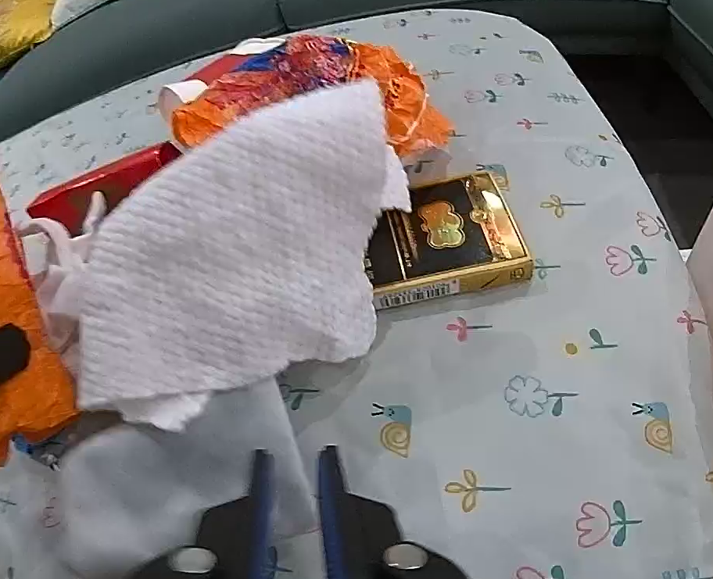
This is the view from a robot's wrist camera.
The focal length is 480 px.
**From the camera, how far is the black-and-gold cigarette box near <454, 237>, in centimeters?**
Approximately 19.5 centimeters

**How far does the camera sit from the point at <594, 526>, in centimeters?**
Approximately 13.1 centimeters

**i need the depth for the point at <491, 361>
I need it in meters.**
Approximately 0.174 meters

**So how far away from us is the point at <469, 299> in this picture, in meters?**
Approximately 0.191 meters

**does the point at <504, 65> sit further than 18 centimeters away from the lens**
Yes

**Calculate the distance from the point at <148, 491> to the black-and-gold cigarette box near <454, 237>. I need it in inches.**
Approximately 5.8 inches

